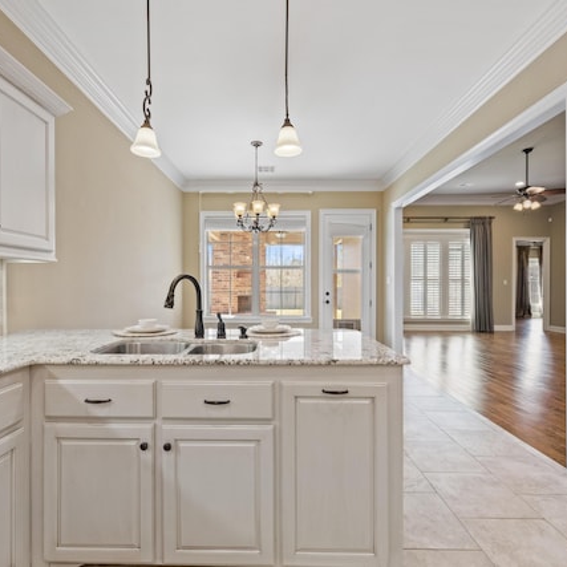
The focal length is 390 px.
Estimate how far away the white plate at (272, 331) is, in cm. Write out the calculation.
Edges: (247, 331), (292, 330)
Physical size: about 25.3 cm
Size in the image = sqrt((292 - 247)^2 + (331 - 330)^2) = 45 px
Depth = focal length * physical size / size in the image = 390 * 25.3 / 45 = 219.3 cm
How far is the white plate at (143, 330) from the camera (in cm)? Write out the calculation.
Edges: (122, 331), (169, 330)
Physical size: about 26.6 cm
Size in the image = sqrt((169 - 122)^2 + (331 - 330)^2) = 47 px
Depth = focal length * physical size / size in the image = 390 * 26.6 / 47 = 220.7 cm
